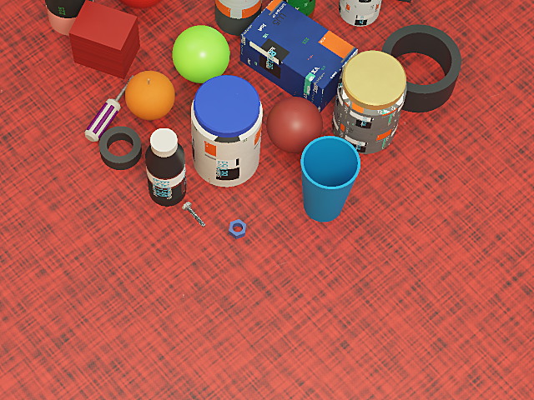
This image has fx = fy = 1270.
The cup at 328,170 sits 1.50 m from the camera.
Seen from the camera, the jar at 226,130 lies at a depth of 1.41 m.
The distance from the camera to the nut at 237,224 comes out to 1.51 m.
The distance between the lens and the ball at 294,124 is 1.50 m.
